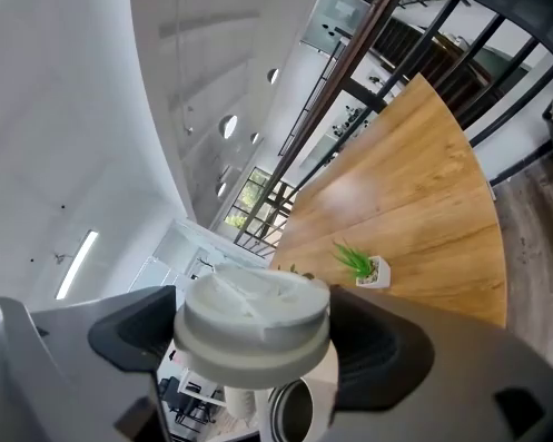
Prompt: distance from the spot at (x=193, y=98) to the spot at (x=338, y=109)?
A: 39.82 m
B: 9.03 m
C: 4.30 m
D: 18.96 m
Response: C

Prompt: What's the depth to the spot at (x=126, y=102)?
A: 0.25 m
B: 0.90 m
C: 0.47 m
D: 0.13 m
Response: B

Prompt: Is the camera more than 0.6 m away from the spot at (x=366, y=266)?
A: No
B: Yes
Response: A

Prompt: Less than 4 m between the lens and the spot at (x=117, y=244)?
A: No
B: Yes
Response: B

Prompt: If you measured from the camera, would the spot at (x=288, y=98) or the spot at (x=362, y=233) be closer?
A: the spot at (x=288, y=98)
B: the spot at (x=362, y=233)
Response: B

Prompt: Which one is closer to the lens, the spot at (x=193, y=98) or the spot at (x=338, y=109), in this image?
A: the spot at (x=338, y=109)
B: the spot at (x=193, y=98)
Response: B

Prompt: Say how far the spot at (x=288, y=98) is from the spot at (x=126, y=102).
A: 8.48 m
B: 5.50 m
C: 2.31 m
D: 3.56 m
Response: B

